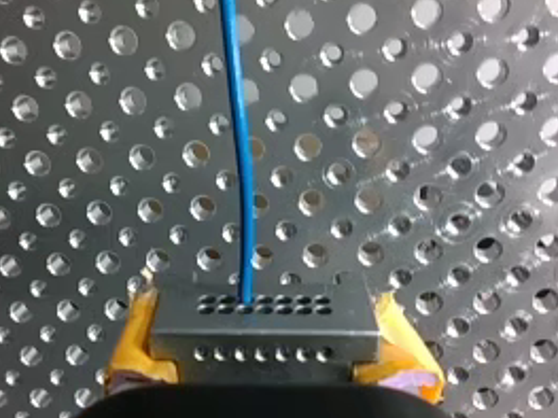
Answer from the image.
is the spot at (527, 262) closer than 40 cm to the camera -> yes
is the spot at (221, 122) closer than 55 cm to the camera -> yes
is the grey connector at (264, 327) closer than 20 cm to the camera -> yes
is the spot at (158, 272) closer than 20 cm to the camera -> no
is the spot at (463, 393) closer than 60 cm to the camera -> yes
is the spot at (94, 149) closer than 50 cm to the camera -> yes
